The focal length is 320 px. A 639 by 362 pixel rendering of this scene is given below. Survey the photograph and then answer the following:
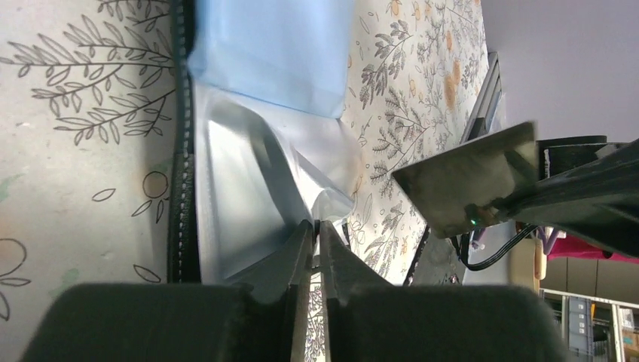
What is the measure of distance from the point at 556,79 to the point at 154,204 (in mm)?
669

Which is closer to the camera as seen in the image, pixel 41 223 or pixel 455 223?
pixel 41 223

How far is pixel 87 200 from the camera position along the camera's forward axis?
87 mm

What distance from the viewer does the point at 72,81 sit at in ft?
0.275

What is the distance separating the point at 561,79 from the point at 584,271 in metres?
4.007

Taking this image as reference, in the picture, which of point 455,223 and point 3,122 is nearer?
point 3,122

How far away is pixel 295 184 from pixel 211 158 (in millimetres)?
35

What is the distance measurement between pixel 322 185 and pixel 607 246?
0.508 ft

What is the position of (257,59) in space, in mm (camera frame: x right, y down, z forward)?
(-23, -46, 118)

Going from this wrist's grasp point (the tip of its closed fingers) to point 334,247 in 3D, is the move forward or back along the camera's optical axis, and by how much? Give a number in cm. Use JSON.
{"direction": "back", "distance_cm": 4.2}

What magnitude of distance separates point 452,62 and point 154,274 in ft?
1.210

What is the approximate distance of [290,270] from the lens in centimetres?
8.8

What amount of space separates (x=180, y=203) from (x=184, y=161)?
0.045ft

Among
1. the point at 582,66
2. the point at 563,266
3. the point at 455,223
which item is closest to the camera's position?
the point at 455,223

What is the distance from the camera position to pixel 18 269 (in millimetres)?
76

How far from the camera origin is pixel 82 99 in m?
0.086

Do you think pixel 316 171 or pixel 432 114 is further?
pixel 432 114

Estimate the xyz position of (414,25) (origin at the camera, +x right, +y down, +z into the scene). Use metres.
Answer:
(0.078, -0.134, 0.271)

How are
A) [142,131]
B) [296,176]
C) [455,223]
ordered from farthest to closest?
[455,223]
[296,176]
[142,131]

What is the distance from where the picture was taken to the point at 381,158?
0.736 ft

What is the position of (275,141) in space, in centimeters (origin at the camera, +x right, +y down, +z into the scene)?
(-1.8, -1.6, 12.4)

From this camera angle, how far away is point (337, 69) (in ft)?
0.526

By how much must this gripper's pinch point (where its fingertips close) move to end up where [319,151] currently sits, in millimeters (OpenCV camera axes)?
(1, -34, 7)

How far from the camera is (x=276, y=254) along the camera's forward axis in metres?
0.100

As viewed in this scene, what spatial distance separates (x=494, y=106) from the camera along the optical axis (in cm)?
53.4

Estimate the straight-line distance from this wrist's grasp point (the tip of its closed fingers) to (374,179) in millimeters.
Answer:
80

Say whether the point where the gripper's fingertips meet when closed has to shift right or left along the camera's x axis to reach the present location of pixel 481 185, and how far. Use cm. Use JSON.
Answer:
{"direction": "right", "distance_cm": 7.4}
